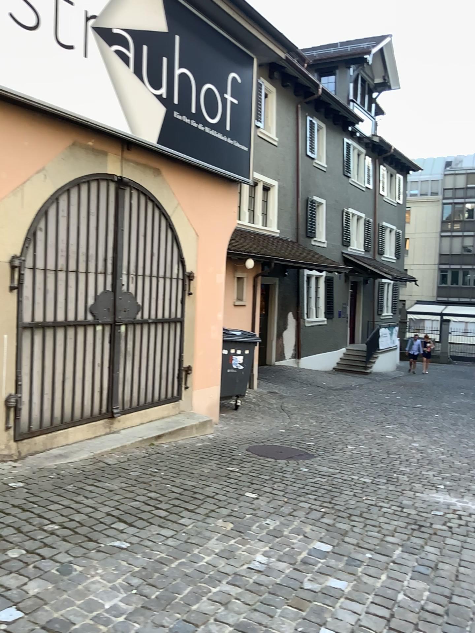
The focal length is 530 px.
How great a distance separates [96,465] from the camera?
4465 millimetres

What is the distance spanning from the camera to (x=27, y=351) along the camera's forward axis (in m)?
4.64

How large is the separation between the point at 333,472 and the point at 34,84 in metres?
4.23

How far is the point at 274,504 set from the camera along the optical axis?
3932 mm

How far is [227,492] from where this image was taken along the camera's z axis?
410 cm

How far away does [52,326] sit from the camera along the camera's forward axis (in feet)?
15.8

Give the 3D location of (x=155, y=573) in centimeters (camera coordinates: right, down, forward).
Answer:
(-42, 136, 271)

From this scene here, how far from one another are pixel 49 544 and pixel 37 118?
11.2 feet

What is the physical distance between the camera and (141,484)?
13.3 ft

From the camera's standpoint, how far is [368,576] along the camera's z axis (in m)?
2.91

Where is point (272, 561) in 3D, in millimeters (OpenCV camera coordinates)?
(201, 1422, 2973)

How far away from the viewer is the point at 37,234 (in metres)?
4.64

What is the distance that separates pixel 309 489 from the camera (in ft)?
14.3

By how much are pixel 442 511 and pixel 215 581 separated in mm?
2156

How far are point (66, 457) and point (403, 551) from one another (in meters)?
2.85

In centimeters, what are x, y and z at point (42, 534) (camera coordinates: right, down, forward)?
(-112, 129, 303)
